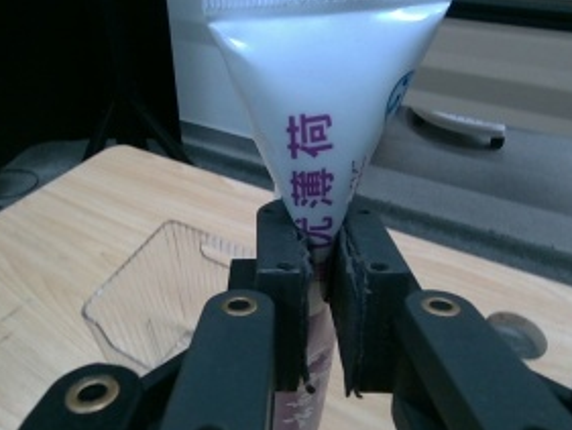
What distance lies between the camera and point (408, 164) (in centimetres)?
173.0

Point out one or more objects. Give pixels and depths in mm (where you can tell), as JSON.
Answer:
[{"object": "clear plastic box", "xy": [149, 294]}, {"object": "white squeeze tube", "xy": [328, 86], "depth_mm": 75}]

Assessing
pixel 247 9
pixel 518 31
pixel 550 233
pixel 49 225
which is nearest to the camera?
pixel 247 9

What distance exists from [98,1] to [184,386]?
1.40 m

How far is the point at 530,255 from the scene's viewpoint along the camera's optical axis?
4.382 feet

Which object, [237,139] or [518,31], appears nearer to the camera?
[518,31]

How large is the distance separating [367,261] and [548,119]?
1.38 m

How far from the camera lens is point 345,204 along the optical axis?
0.09 metres

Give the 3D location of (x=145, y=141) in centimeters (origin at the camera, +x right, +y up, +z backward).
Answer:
(-51.0, 26.6, -158.7)

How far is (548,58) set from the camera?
3.762ft

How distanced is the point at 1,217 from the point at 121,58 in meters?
0.97

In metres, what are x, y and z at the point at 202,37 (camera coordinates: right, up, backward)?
(-0.297, 0.629, -1.551)

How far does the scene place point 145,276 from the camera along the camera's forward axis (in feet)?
1.02

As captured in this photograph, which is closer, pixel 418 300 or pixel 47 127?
pixel 418 300

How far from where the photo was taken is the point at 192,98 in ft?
5.71

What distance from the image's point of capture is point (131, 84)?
1.41m

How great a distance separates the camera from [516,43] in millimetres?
1161

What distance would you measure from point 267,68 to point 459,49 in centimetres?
133.0
